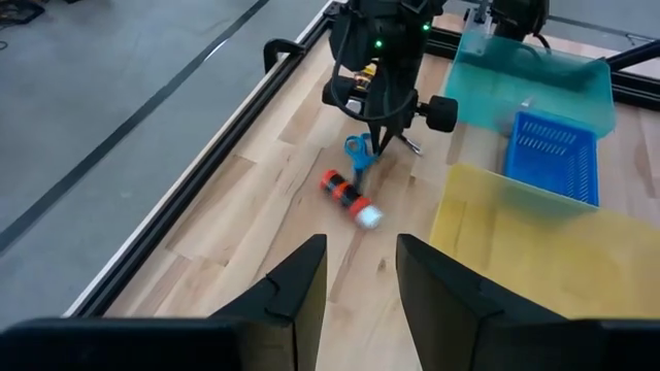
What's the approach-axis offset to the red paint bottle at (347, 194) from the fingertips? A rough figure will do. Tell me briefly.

The red paint bottle at (347, 194): 33 cm.

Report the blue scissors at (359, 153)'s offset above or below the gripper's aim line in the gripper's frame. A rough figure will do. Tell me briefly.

Go 6 cm down.

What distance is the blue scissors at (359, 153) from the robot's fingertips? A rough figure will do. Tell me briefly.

39 cm, roughly.

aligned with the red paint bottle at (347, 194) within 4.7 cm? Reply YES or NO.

NO

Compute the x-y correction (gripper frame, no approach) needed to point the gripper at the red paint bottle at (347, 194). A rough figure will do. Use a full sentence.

It's 1 cm to the right and 11 cm down in the gripper's frame.

